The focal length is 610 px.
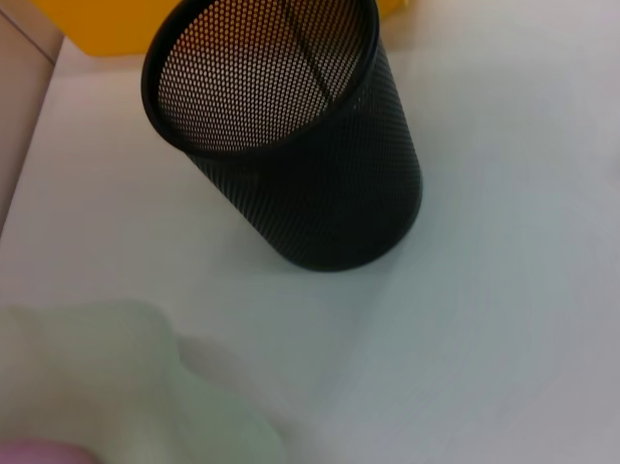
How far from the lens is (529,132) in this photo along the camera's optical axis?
0.274m

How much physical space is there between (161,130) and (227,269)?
0.108 meters

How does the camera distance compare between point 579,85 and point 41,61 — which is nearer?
point 579,85

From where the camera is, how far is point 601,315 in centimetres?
23.3

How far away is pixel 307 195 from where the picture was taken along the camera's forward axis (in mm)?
213

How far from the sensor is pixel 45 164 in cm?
36.1

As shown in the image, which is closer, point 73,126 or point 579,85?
point 579,85

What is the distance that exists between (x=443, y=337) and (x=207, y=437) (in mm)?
100

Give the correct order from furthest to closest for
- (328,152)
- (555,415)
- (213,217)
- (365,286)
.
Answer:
(213,217) → (365,286) → (555,415) → (328,152)

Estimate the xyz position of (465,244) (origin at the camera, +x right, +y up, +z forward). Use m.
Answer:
(0.066, -0.005, 0.261)

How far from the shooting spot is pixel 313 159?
0.638 feet

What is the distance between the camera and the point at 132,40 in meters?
0.357

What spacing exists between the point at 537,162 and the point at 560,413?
0.345 ft

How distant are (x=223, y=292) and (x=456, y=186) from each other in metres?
0.118

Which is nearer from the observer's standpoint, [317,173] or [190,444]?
[317,173]

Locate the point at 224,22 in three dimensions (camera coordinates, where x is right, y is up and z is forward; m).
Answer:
(-0.032, 0.079, 0.231)

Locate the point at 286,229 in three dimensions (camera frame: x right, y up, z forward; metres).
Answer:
(-0.009, 0.001, 0.237)

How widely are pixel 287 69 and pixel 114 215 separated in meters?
0.137

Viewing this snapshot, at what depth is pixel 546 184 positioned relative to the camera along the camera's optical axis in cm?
26.1

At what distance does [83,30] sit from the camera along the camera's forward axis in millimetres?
353

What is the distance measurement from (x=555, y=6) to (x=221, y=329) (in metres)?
0.221

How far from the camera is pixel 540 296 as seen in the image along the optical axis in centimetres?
24.2

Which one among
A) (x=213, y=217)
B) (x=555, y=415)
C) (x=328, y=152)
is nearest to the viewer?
(x=328, y=152)
